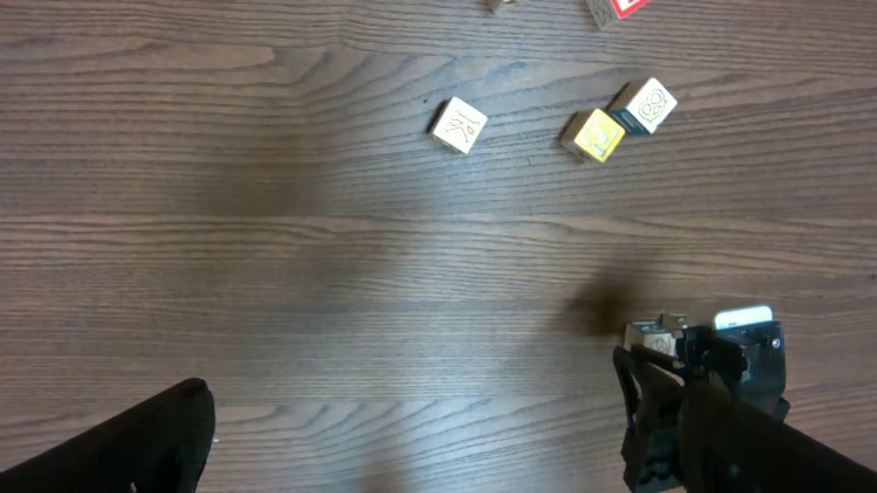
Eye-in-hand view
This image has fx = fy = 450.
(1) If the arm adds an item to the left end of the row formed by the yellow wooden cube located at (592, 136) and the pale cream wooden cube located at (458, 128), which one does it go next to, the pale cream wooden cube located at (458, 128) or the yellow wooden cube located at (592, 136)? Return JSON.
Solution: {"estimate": "the pale cream wooden cube"}
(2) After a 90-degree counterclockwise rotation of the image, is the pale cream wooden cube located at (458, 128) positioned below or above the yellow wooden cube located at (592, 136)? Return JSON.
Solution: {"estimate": "below"}
